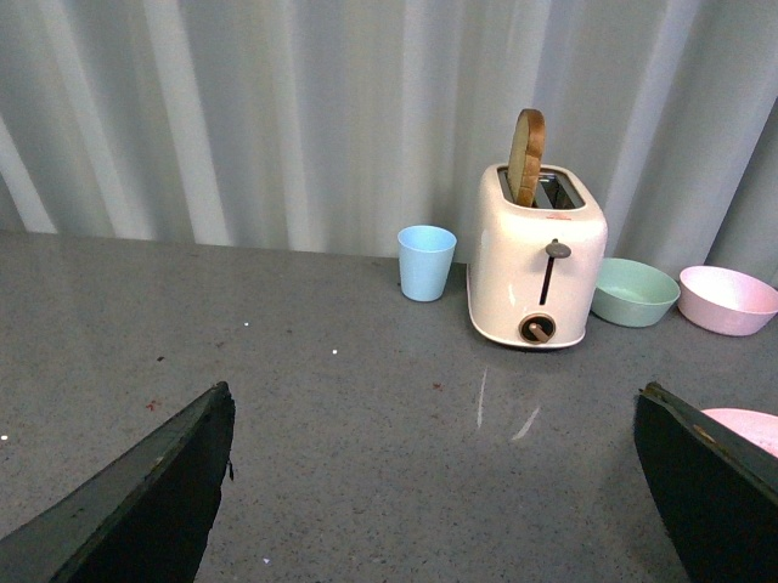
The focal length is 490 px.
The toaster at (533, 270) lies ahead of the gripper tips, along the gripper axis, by 37.4 centimeters.
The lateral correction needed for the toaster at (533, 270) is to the right.
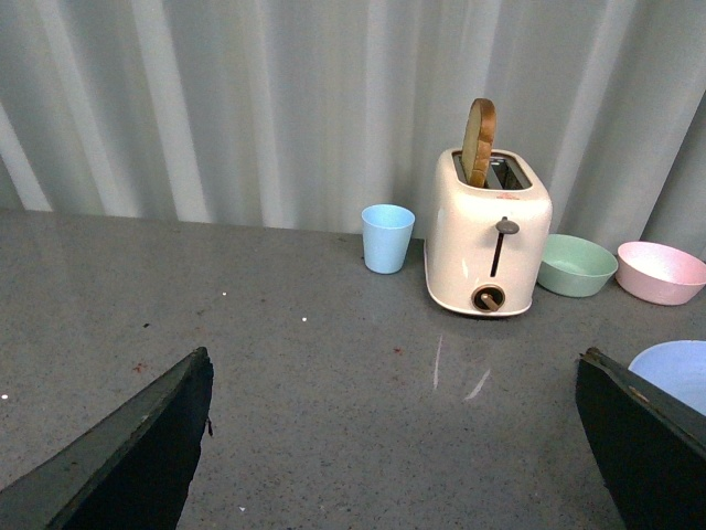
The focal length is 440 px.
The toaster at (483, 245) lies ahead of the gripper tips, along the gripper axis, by 37.5 centimeters.
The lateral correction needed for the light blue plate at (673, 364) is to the right.
